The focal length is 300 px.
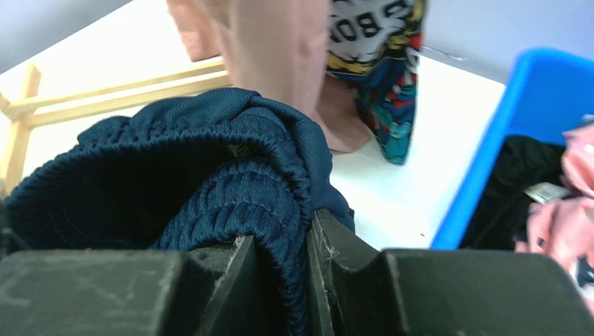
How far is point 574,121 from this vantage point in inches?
15.88

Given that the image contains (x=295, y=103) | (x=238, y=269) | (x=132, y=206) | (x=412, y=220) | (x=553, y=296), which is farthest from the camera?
(x=412, y=220)

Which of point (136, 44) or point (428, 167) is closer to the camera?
point (428, 167)

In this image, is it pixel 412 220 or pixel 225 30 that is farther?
pixel 412 220

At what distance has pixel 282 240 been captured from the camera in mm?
97

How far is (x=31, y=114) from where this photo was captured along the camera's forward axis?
0.443m

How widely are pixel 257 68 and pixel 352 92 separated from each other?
0.698 feet

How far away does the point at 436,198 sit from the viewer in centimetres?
40.8

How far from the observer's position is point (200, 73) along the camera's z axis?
1.588 feet

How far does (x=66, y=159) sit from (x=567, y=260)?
0.355m

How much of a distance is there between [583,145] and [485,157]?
125mm

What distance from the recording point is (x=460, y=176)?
1.404ft

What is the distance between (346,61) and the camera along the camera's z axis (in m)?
0.338

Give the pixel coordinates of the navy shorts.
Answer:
(211,176)

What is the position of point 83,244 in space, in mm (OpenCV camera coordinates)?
(-91, 34, 129)

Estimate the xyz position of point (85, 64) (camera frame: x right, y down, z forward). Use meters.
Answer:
(-0.386, -0.188, 0.551)

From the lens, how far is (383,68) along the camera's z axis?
335 mm

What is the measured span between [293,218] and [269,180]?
1.6cm
